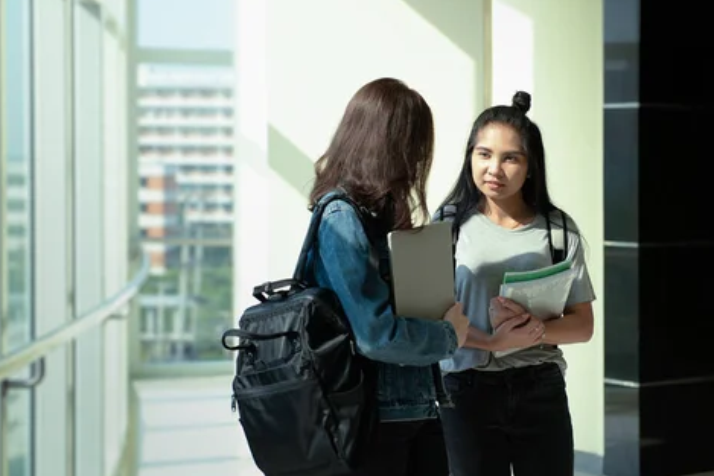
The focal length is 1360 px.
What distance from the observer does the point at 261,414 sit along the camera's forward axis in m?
2.92

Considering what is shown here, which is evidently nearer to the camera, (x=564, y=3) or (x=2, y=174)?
(x=2, y=174)

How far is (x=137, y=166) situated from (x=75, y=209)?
7821mm

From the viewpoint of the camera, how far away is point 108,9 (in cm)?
753

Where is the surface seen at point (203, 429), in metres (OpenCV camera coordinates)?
(-1.06, 1.32, 9.41)

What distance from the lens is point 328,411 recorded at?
9.41ft

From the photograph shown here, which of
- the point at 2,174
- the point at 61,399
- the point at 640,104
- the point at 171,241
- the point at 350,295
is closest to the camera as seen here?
the point at 350,295

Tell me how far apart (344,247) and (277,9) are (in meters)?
3.58

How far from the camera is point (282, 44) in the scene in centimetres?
629

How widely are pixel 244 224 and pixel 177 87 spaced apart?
522cm

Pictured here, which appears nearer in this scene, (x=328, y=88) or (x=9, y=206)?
(x=9, y=206)

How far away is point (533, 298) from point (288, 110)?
306cm

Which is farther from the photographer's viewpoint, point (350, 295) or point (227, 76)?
point (227, 76)

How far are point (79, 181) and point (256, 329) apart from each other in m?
3.63

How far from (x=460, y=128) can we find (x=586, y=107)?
1641 millimetres

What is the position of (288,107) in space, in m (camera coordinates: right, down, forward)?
(-0.32, -0.60, 6.29)

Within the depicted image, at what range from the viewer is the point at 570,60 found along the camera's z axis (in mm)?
7746

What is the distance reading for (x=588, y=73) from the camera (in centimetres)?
762

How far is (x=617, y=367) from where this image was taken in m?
7.41

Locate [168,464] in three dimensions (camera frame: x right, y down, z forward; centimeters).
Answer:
(-111, 134, 806)

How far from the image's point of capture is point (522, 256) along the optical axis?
138 inches

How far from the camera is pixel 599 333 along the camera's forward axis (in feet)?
24.8

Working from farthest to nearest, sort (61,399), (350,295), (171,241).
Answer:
1. (171,241)
2. (61,399)
3. (350,295)
